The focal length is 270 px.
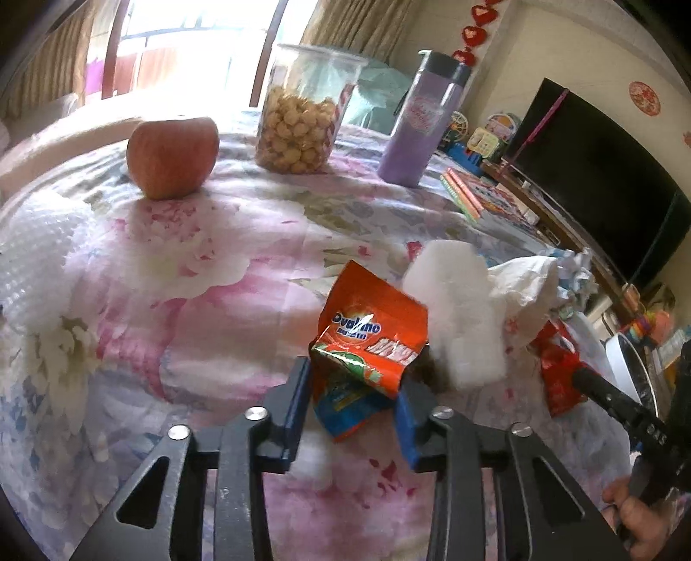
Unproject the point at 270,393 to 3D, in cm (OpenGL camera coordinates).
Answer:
(-2.6, -3.2, -8.5)

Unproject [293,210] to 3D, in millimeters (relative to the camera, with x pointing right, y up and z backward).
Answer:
(-40, 64, -185)

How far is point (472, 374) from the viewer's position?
0.102m

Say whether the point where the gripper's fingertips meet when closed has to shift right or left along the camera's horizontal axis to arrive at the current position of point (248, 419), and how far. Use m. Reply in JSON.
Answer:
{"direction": "left", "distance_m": 0.030}

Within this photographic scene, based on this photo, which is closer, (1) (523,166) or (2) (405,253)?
(2) (405,253)

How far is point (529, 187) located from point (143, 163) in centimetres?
153.1

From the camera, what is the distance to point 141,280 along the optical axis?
0.114 m

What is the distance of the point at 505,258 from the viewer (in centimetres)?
26.5

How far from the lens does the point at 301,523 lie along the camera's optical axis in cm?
7.2

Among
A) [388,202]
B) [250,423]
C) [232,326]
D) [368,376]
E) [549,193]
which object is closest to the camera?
[250,423]

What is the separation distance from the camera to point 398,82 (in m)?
1.239

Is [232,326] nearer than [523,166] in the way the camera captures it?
Yes

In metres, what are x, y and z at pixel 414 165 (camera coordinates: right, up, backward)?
(0.073, 0.150, -0.270)

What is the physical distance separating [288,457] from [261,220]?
145 millimetres

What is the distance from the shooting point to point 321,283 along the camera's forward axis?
0.146 m

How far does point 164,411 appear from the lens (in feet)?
0.266

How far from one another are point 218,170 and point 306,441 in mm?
221

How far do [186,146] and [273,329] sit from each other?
13.0 centimetres

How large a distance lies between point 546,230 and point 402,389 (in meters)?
1.429

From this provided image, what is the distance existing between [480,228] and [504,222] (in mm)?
32

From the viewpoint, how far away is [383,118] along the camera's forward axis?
1.181 metres

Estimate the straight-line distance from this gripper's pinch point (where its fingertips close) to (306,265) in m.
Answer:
0.062

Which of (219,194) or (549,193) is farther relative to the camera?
(549,193)

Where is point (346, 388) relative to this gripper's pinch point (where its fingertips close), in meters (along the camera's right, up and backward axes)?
(-0.001, 0.000, 0.027)

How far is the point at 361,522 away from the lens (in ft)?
0.254

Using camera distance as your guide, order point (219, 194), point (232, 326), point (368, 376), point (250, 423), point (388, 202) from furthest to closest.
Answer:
point (388, 202) → point (219, 194) → point (232, 326) → point (368, 376) → point (250, 423)

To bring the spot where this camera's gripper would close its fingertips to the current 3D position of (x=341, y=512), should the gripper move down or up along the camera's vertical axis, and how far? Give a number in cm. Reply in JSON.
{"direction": "down", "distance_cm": 4.5}
